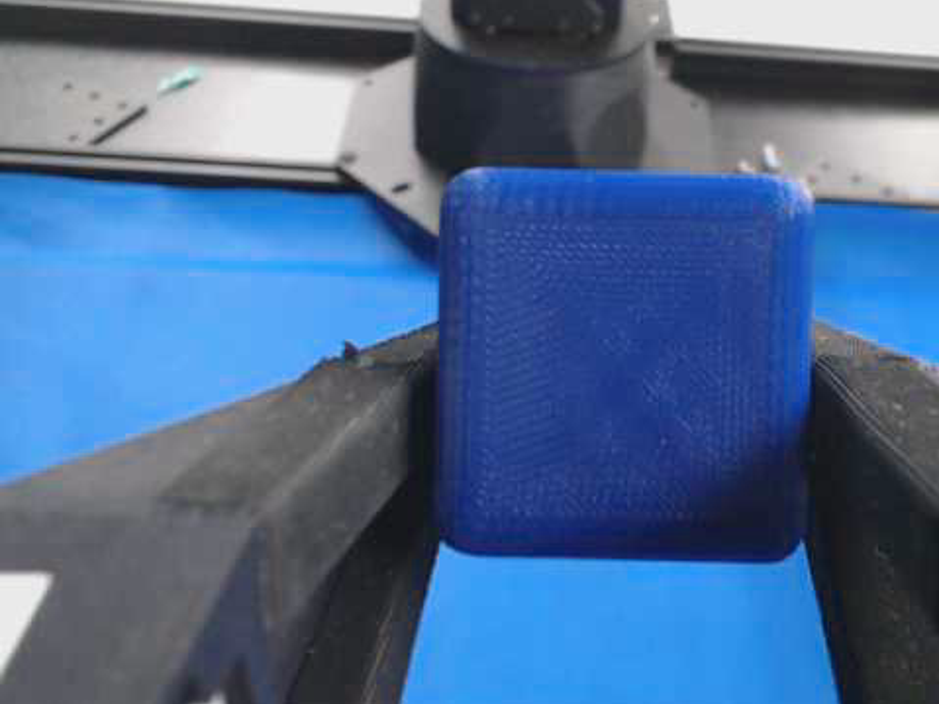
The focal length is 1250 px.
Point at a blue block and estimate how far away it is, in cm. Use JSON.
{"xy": [624, 312], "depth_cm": 13.1}
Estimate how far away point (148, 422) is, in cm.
53.4
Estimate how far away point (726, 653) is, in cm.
47.3
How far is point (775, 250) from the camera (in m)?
0.131
